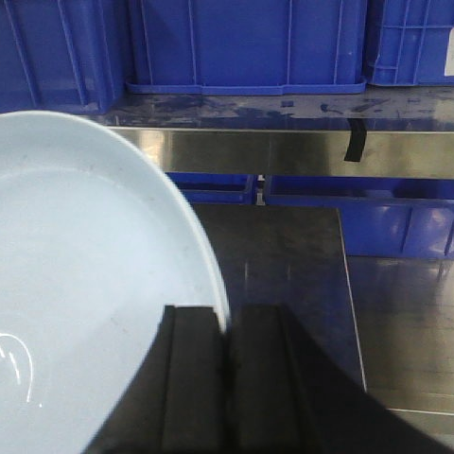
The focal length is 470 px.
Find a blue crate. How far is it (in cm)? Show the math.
Pixel: (196, 46)
Edge pixels: (134, 47), (361, 47)
Span in the image = 361 - 134 = 227 px
Actual span ~ 32.7 cm
Distance = focal length * actual span / span in the image = 470 * 32.7 / 227 = 67.7 cm
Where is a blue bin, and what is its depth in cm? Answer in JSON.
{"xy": [410, 42], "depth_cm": 65.9}
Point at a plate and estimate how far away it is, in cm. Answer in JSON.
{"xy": [61, 241], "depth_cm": 17.3}
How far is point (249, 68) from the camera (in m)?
0.69
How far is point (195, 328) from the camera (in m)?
0.10
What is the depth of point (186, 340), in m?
0.10
